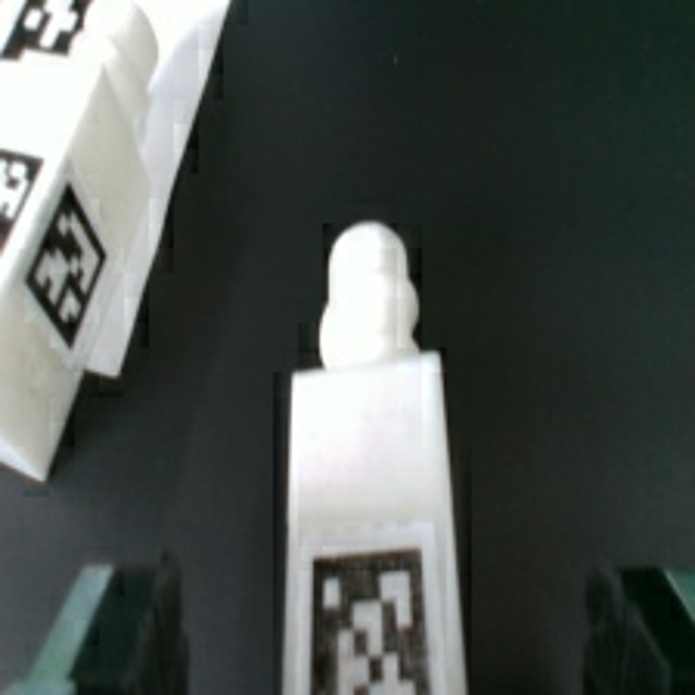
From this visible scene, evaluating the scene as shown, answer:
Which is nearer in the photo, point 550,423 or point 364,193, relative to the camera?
point 550,423

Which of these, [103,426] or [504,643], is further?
[103,426]

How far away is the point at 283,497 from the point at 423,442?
0.155ft

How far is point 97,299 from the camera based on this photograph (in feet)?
0.486

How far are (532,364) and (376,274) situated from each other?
0.154 ft

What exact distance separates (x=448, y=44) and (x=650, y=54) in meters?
0.065

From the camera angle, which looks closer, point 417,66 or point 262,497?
point 262,497

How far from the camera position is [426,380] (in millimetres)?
97

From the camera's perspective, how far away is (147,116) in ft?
0.583

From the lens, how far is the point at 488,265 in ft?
0.464

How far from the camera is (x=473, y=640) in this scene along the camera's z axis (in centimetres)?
11.1

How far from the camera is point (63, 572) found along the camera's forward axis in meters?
0.128

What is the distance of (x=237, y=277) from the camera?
0.496ft

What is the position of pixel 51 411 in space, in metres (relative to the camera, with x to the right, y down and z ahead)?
(-0.083, 0.011, 0.136)

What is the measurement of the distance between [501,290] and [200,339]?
8.8cm

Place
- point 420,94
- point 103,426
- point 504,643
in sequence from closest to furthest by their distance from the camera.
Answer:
point 504,643, point 103,426, point 420,94

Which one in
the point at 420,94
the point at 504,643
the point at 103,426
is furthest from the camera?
the point at 420,94

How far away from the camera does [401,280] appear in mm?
114

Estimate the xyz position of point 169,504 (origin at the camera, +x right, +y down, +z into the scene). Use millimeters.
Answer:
(-49, 24, 130)

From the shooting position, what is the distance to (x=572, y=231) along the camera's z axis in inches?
5.58

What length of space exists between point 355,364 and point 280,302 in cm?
5.0

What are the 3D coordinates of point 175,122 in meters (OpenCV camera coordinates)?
(-0.064, -0.044, 0.176)

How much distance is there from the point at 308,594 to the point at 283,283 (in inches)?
2.82
